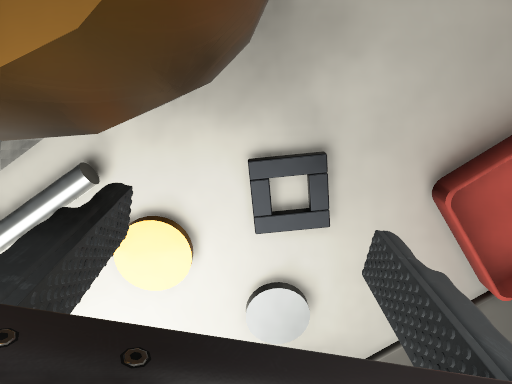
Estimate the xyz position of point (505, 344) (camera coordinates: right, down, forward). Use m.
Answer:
(0.068, 0.042, 0.110)

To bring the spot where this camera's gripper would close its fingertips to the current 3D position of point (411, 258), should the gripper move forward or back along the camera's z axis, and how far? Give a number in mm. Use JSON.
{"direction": "back", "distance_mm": 27}

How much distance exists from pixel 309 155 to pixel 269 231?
54 millimetres

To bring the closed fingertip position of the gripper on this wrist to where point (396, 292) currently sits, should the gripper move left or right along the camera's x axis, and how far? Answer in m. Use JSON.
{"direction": "right", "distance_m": 0.056}

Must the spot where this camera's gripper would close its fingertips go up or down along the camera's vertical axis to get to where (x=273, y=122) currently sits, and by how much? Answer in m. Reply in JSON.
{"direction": "up", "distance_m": 0.060}

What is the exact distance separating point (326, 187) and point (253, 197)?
0.045 m

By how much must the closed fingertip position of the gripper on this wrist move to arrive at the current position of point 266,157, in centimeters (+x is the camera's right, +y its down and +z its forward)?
(0.8, -4.0, 6.2)

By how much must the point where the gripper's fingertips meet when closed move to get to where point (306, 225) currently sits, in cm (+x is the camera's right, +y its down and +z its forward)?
(3.4, 0.3, 7.0)

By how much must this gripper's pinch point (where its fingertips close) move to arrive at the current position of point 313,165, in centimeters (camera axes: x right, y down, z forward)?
(3.7, -3.4, 5.8)

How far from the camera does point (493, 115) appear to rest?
245mm

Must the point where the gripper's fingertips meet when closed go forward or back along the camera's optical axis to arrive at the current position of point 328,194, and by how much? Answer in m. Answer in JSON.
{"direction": "forward", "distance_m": 0.064}

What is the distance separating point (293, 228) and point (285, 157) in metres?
0.046

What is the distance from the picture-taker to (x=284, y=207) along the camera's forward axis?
259 millimetres

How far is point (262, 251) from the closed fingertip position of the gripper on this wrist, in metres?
0.086

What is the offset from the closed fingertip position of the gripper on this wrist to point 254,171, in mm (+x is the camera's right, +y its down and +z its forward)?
(1, -31, 58)

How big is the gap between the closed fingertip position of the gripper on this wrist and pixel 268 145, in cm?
7.8

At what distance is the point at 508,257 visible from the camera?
270 mm

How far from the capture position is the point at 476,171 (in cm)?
23.3

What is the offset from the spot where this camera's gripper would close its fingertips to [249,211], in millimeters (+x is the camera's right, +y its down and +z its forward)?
(-2, -6, 74)

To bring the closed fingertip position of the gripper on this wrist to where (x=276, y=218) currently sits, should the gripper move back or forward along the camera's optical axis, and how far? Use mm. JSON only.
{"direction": "forward", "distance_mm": 68}
